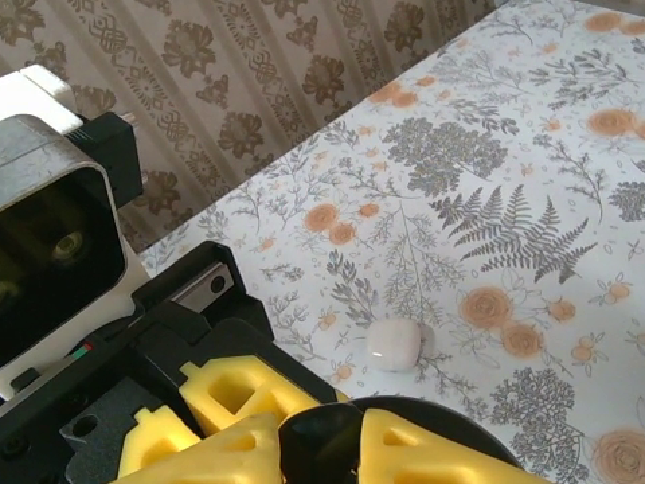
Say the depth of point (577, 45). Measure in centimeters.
Estimated at 61.1cm.
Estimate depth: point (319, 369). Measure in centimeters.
About 45.8cm.
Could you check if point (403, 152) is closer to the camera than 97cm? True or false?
True.
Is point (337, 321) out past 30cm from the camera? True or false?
True.
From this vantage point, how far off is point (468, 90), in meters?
It's about 0.632m away.
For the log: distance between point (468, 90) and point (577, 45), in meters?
~0.132m
